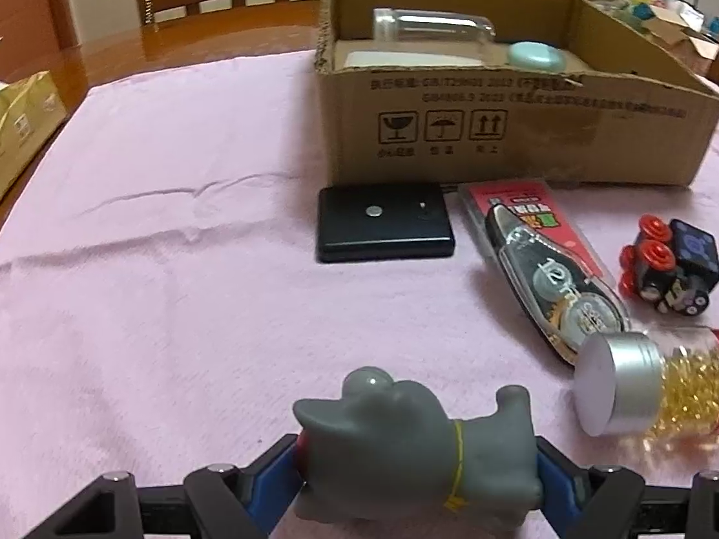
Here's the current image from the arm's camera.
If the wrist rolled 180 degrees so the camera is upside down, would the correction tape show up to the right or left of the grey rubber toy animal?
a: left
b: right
a: left
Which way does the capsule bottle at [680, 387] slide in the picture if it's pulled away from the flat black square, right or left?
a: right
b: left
a: right
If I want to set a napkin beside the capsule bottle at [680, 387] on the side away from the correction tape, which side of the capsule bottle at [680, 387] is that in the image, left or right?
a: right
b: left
a: right
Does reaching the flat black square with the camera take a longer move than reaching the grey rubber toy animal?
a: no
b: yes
b: yes
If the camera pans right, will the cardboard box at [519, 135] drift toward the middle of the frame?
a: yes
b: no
a: yes
